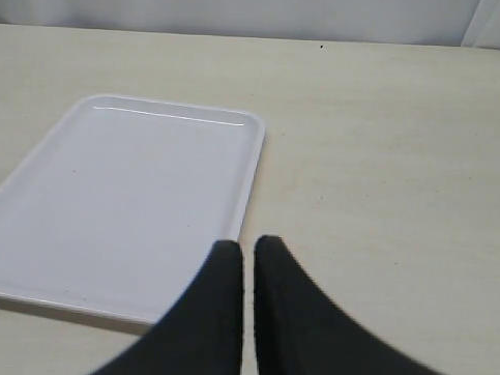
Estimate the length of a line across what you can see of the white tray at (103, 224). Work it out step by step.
Actual size ≈ 19.6 cm
Opposite edges: (2, 184), (240, 225)
Apparent size = √((240 − 2)² + (225 − 184)²) = 242 px
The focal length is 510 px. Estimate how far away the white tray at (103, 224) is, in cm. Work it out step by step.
Distance = focal length × actual size / apparent size = 510 × 19.6 / 242 = 41.3 cm
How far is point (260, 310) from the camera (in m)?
0.10
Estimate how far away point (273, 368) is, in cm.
8.2
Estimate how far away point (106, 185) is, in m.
0.43
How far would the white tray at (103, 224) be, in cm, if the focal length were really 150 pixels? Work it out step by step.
Distance = focal length × actual size / apparent size = 150 × 19.6 / 242 = 12.1 cm
